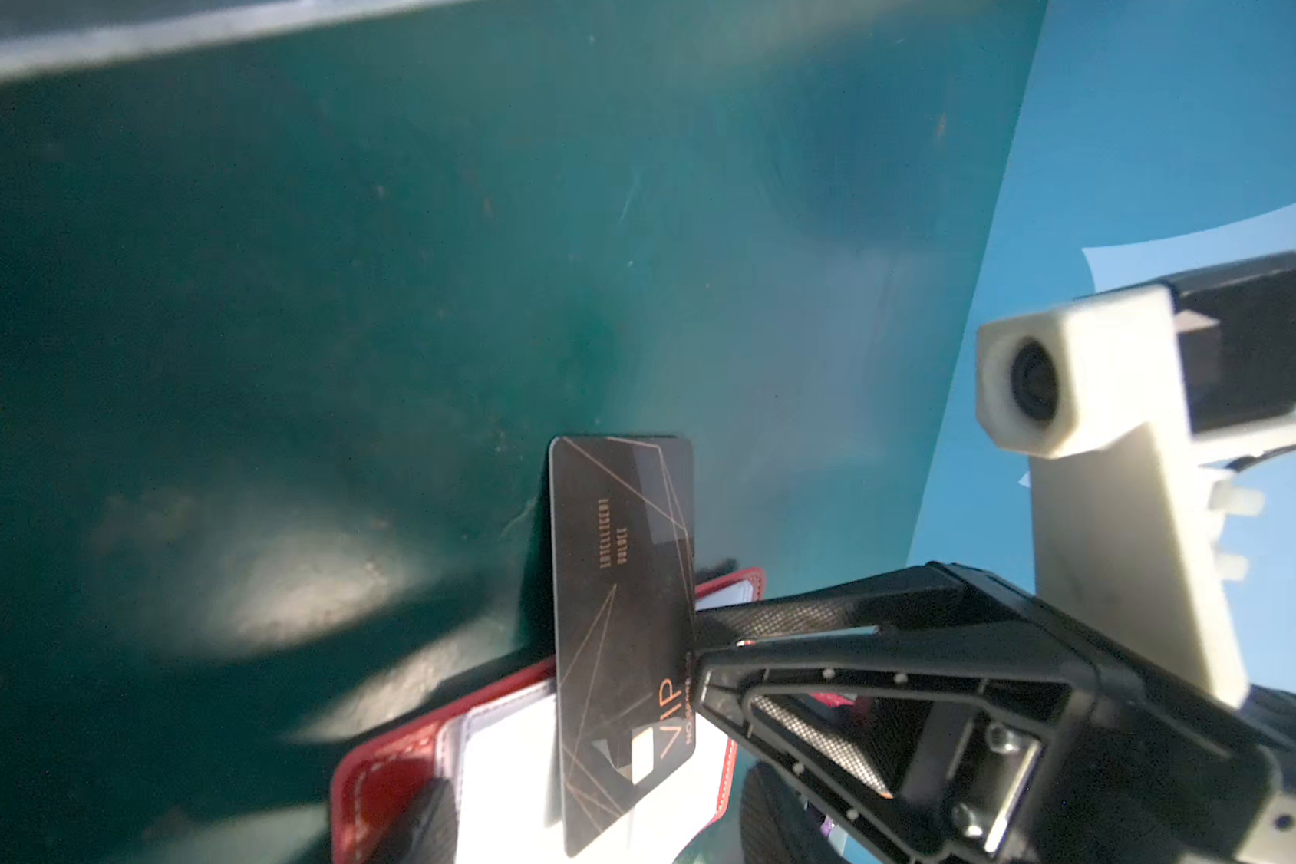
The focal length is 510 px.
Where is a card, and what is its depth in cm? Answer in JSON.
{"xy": [617, 480], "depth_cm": 11.5}
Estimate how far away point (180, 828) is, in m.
0.067
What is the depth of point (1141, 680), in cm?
11.4
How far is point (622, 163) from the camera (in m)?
0.100
